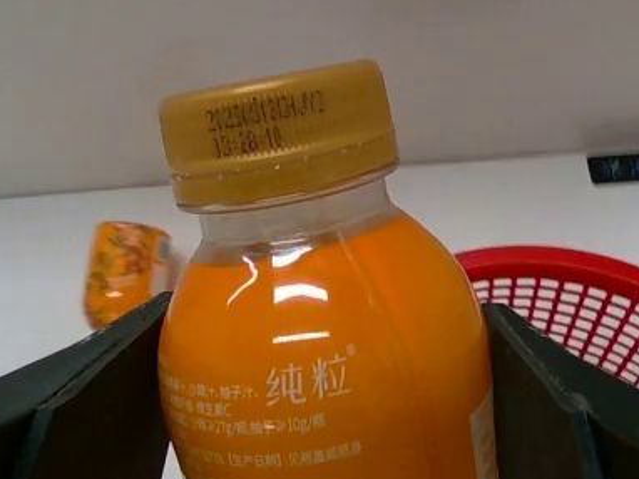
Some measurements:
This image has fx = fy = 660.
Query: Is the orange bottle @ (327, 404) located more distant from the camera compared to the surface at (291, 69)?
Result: No.
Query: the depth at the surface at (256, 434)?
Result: About 10.4 cm from the camera.
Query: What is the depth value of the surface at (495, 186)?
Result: That's 59.6 cm.
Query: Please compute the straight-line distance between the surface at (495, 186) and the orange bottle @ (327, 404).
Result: Best guess: 52.4 cm.
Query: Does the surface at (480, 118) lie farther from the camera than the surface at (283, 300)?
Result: Yes.
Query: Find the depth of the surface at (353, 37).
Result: It's 49.5 cm away.
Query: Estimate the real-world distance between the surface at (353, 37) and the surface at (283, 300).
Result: I'd say 41.8 cm.
